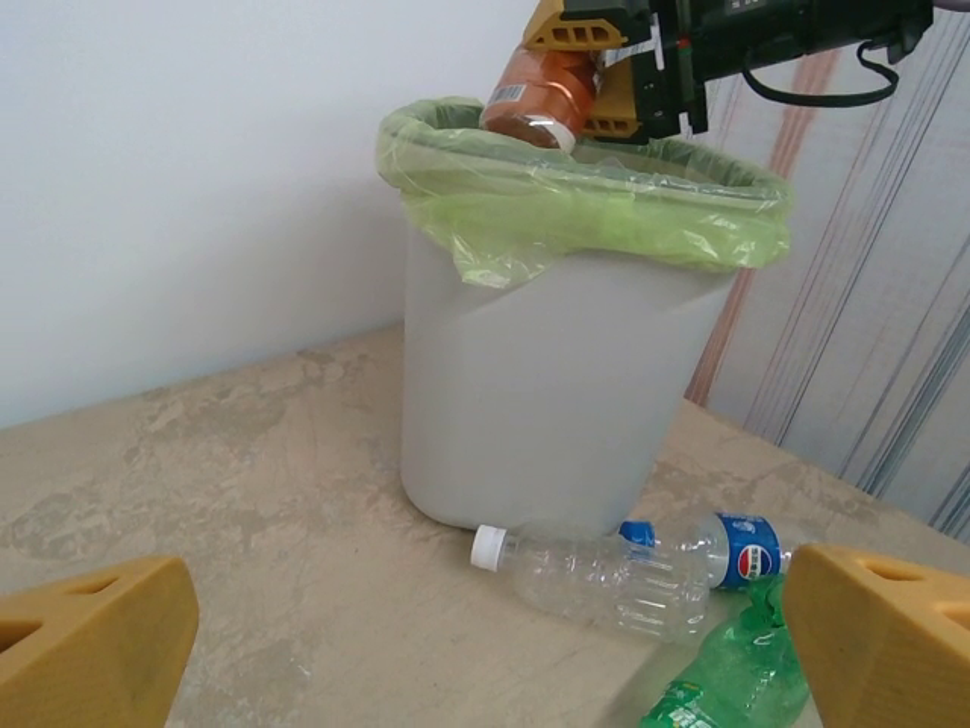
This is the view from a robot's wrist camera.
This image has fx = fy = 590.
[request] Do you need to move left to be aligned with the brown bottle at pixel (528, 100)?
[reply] nope
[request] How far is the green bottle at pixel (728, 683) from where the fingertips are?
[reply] About 32.0 cm straight-line.
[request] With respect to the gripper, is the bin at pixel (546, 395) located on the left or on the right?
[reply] Confirmed: right.
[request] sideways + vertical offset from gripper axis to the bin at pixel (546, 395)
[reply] Shift 4.2 cm right and 12.0 cm down.
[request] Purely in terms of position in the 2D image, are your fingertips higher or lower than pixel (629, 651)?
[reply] In the 2D image, the fingertips appear higher than pixel (629, 651).
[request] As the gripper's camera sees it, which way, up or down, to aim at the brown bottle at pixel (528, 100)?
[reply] The gripper should go up.
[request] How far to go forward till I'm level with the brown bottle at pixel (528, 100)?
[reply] Estimated 30.3 cm.
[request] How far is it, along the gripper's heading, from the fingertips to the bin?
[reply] Something like 27.2 cm.
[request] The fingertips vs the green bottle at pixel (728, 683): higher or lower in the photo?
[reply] In the photo, the fingertips appear higher than the green bottle at pixel (728, 683).
